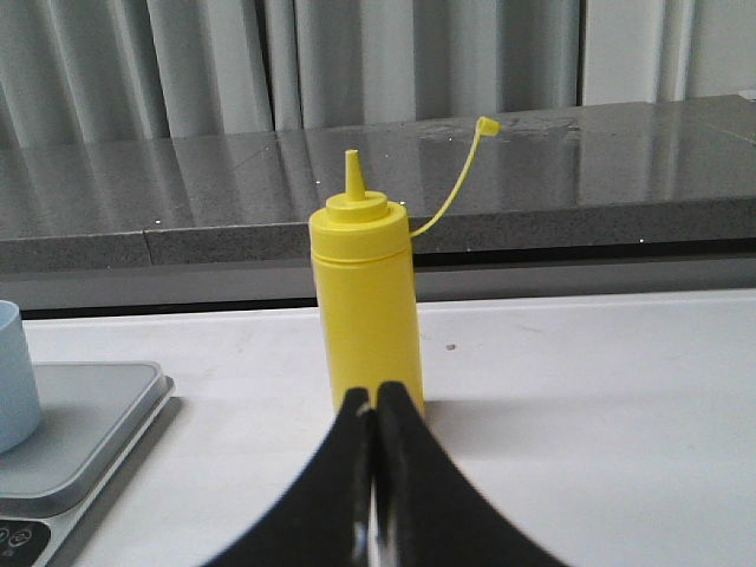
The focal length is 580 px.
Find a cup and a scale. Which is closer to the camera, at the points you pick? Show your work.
Cup: at (19, 398), depth: about 38.1 cm
Scale: at (100, 406), depth: about 42.0 cm
Compare the depths: 38.1 < 42.0
Answer: cup
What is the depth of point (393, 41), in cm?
110.8
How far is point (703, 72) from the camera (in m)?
1.07
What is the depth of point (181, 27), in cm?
112.9
